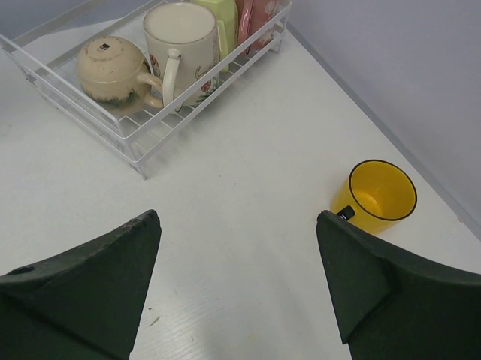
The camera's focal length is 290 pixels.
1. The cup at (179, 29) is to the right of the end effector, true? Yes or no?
no
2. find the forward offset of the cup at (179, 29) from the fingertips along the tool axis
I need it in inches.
12.8 inches
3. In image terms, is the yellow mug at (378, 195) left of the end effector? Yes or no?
no
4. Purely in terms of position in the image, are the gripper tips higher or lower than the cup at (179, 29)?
lower
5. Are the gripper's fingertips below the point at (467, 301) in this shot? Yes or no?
no
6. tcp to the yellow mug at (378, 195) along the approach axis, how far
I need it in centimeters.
17.9 centimeters
